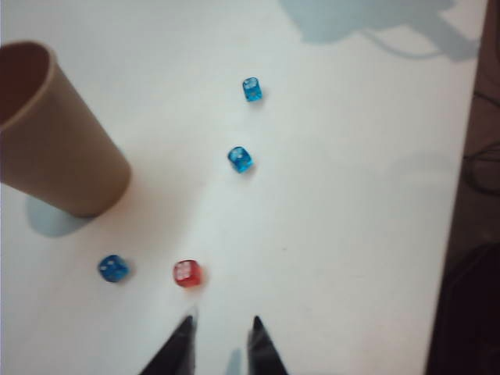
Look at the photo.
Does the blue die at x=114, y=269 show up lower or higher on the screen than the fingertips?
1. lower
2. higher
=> 2. higher
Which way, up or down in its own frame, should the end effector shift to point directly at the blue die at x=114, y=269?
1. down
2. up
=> 1. down
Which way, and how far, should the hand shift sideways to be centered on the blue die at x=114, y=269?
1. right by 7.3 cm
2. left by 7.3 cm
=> 2. left by 7.3 cm
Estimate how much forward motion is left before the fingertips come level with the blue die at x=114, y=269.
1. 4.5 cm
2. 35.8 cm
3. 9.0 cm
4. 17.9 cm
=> 3. 9.0 cm
